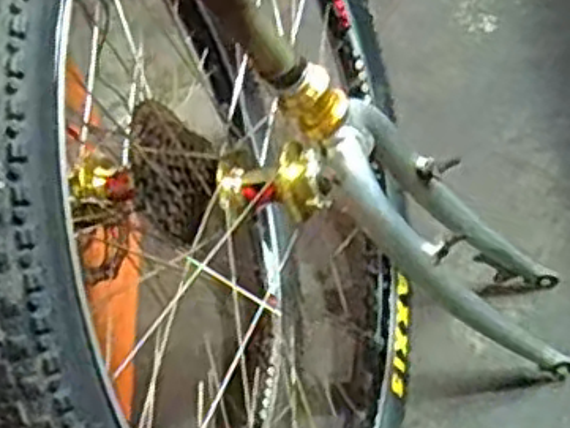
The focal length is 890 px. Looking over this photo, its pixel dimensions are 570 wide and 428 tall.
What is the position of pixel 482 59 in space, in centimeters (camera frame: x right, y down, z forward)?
(26.9, -21.1, 119.2)

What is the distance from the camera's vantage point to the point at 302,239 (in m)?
1.036

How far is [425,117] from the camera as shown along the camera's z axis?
1.122m

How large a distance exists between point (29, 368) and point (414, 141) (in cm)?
75.5

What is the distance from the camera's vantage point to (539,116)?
1138 millimetres

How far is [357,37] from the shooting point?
929mm

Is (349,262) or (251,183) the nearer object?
(251,183)

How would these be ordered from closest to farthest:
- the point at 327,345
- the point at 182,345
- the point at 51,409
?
1. the point at 51,409
2. the point at 182,345
3. the point at 327,345

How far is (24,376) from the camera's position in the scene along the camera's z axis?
423 mm

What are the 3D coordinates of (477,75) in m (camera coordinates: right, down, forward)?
(0.258, -0.186, 1.173)

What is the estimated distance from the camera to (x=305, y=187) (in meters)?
0.688

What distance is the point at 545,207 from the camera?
1056mm

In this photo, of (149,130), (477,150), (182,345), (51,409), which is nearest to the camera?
(51,409)

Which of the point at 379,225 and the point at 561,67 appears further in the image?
the point at 561,67

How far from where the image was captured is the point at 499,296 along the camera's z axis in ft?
3.296

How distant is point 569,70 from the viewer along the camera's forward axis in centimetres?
117.9

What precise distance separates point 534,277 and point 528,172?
16.6 cm

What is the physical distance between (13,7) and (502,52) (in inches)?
35.21

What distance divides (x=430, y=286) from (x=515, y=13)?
0.624 meters

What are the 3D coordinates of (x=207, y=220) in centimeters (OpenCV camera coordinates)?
(-6.0, 0.5, 69.7)

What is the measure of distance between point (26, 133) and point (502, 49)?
2.991 feet

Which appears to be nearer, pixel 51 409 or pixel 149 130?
pixel 51 409

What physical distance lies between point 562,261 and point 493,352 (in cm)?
14.0
